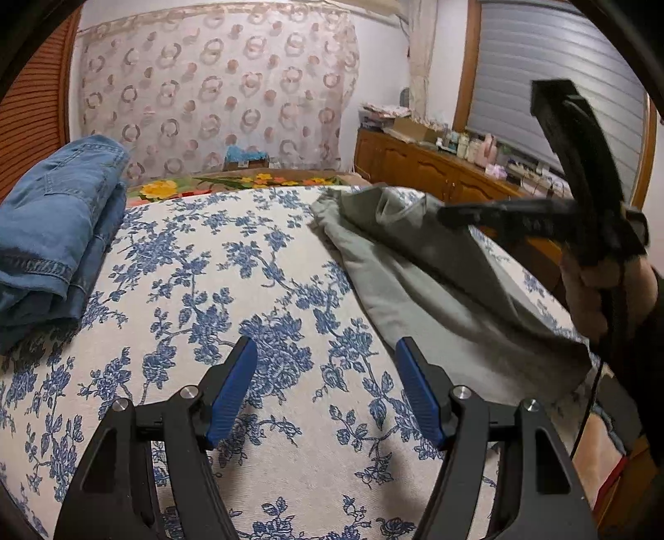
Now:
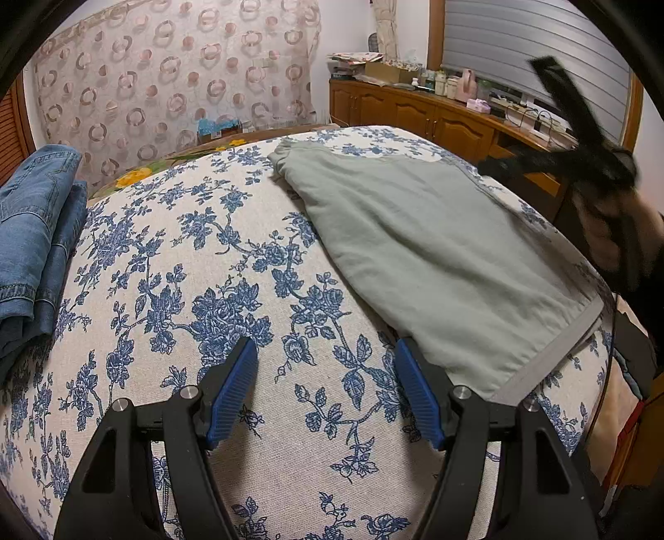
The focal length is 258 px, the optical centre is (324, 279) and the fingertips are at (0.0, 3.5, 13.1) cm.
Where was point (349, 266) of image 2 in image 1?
[380, 316]
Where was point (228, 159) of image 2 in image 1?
[270, 198]
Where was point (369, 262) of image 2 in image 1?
[396, 314]
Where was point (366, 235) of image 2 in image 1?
[394, 293]
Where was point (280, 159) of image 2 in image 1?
[321, 212]
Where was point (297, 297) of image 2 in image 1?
[334, 335]
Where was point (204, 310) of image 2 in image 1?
[250, 333]
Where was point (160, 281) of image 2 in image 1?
[207, 299]
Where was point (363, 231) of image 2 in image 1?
[392, 289]
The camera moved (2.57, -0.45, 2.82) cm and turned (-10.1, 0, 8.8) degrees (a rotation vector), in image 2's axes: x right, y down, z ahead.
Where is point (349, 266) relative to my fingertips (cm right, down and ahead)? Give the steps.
Same point in image 1: (380, 316)
Lens distortion: small
Corrected for the turn = (380, 316) rotated by (10.1, 0, -8.8) degrees = (381, 262)
Shift in x = 381 − 349 = 32 px
Pixels from centre = 381 − 324 = 57 px
Depth = (focal length × move right − pixels from centre × move ahead) / shift = (258 × 2.57 − 57 × 2.82) / 32 = (663.06 − 160.74) / 32 = 502.32 / 32 = 15.7 cm
Right of the camera = (x − centre x) × depth / focal length = (349 − 324) × 15.7 / 258 = 1.5 cm
Down from the camera = (y − centre y) × depth / focal length = (266 − 279) × 15.7 / 258 = -0.8 cm
From the fingertips = (right, down, depth) − fingertips = (1.5, -0.8, 15.7) − (0.0, 3.5, 13.1) = (1.5, -4.3, 2.6) cm
Between the fingers? no
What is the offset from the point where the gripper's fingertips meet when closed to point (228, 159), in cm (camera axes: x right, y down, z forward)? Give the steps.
Same point in image 1: (270, 198)
Lens distortion: too large to triangulate
Depth ≈ 28.3 cm
Right of the camera ≈ -12.0 cm
Down from the camera ≈ -15.1 cm
From the fingertips = (right, down, depth) − fingertips = (-12.0, -15.1, 28.3) − (0.0, 3.5, 13.1) = (-12.0, -18.6, 15.2) cm
Between the fingers? no
